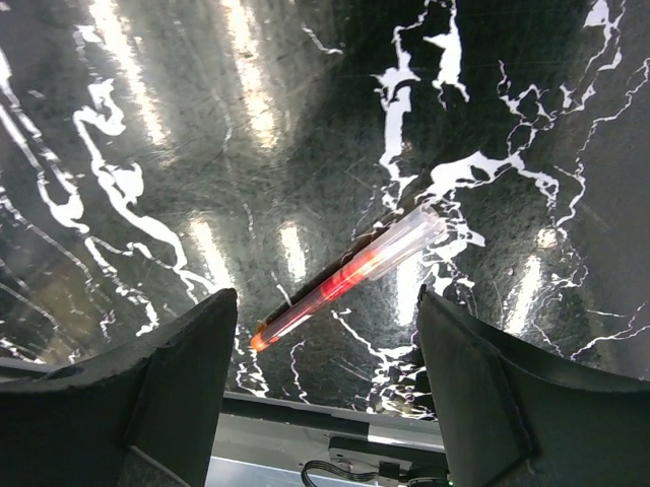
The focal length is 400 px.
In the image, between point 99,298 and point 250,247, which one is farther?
point 99,298

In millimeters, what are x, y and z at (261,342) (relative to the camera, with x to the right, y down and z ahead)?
(-39, 55, 230)

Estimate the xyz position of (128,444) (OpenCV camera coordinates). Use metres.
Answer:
(-0.036, 0.035, 0.071)

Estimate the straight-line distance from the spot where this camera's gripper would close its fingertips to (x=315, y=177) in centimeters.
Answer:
4.6

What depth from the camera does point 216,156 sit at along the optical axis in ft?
0.503

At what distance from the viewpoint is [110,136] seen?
15.6 centimetres

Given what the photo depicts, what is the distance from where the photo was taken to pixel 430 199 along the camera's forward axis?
0.148 metres

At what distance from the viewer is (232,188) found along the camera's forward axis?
0.163 meters

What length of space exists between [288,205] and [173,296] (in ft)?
0.357

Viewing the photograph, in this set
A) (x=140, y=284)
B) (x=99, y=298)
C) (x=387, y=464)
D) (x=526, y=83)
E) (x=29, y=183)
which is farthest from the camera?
(x=387, y=464)

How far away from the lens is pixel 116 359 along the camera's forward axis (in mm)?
84

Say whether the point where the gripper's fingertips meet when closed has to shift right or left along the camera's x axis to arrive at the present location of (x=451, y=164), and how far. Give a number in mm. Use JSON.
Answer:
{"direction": "right", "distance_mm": 44}

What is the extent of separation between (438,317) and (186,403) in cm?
7.5

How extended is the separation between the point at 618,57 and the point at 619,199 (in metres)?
0.050

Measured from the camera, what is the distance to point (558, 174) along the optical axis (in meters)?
0.131

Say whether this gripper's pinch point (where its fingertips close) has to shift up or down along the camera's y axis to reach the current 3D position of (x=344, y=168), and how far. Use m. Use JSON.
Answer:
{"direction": "up", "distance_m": 0.048}

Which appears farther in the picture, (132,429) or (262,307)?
(262,307)

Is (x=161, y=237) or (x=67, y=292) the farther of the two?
(x=67, y=292)

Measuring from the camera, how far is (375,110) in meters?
0.128

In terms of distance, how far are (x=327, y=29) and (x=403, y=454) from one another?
0.314 meters

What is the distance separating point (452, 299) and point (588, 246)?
0.060 m

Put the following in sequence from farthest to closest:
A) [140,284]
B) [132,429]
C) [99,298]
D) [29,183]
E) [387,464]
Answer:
1. [387,464]
2. [99,298]
3. [140,284]
4. [29,183]
5. [132,429]

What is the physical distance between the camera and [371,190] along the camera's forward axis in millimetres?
151

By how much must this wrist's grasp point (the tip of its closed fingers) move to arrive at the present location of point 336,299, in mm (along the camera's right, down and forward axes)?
(6, 7, 53)

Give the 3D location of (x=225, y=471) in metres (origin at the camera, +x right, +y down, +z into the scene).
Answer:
(-0.122, 0.265, 0.468)

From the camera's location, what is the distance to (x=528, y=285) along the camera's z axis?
16.9 cm
